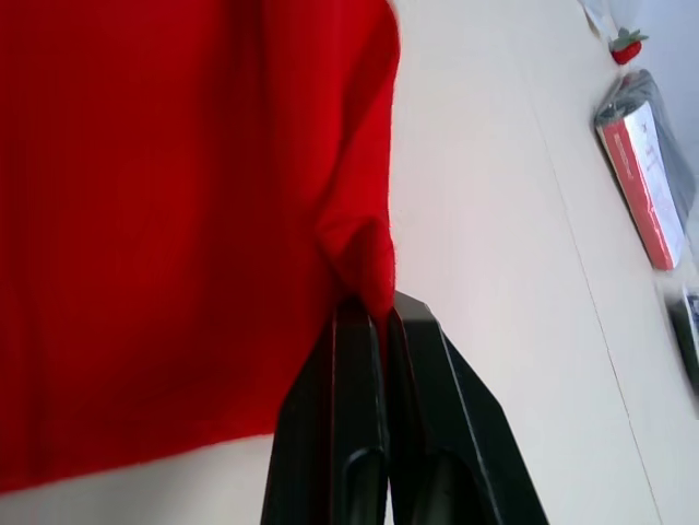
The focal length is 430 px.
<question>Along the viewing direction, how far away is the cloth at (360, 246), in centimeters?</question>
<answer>approximately 8.5 cm</answer>
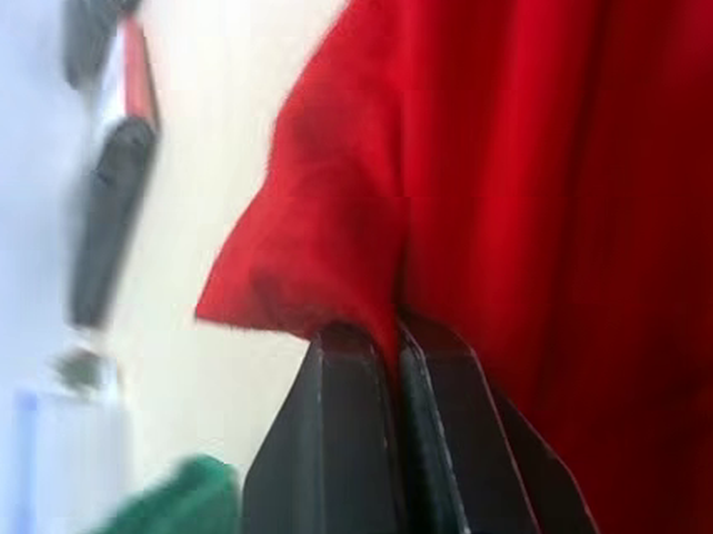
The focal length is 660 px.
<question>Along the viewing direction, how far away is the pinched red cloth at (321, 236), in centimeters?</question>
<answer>approximately 9.2 cm</answer>
